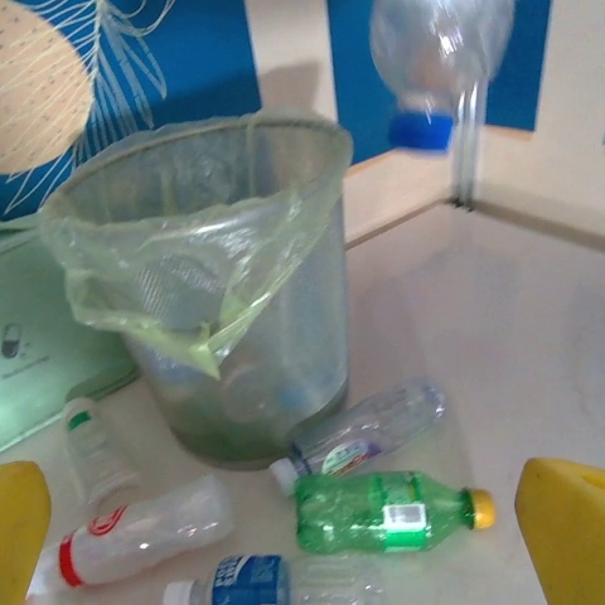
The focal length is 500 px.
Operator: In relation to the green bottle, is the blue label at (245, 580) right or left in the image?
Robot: Left
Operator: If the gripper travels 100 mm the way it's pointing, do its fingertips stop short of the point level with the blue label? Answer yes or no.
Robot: Yes
